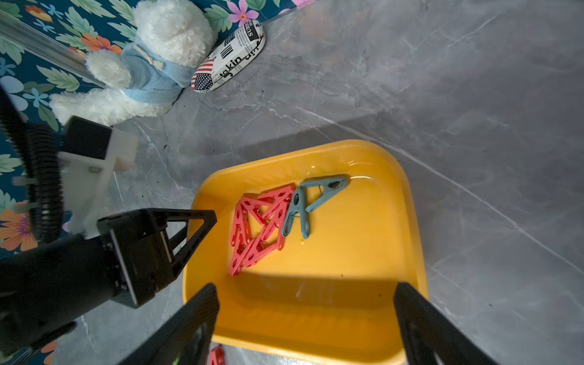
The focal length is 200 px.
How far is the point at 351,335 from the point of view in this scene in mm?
179

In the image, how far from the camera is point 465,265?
182mm

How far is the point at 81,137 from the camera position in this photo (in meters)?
0.15

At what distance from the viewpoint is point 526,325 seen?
15.9 cm

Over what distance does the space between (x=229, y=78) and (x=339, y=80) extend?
20.7cm

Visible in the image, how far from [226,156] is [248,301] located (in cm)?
20.2

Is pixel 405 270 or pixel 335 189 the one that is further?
pixel 335 189

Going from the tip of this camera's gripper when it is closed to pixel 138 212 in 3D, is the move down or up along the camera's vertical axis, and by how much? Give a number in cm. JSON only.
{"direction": "up", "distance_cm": 2.6}

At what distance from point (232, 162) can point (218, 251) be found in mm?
129

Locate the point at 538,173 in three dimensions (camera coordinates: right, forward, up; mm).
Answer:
(206, 175, 4)

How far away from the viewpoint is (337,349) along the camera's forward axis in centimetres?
16.6

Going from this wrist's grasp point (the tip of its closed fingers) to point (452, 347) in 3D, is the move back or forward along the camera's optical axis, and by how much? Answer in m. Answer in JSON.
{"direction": "back", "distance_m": 0.038}

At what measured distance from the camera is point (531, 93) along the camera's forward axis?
0.19m

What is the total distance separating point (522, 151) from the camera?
0.18 meters

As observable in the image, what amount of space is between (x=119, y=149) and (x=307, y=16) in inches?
12.59

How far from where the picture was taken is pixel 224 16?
390 mm

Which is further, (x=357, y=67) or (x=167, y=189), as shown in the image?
(x=167, y=189)

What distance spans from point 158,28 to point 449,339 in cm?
45.2

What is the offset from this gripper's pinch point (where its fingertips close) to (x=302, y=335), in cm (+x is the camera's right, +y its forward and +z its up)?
(0.2, 9.2, -8.4)

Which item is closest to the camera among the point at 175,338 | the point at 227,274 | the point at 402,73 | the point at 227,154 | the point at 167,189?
the point at 175,338

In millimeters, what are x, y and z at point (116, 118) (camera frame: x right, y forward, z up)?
(-351, 390, 106)

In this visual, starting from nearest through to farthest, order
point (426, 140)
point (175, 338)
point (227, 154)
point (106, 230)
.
1. point (175, 338)
2. point (106, 230)
3. point (426, 140)
4. point (227, 154)

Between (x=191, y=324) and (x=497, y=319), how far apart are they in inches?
8.97

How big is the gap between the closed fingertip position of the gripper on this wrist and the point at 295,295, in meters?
0.16

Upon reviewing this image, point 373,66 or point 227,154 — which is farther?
point 227,154

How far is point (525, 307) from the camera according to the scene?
0.16 meters

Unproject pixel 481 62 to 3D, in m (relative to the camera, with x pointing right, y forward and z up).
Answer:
(0.188, 0.211, 0.112)
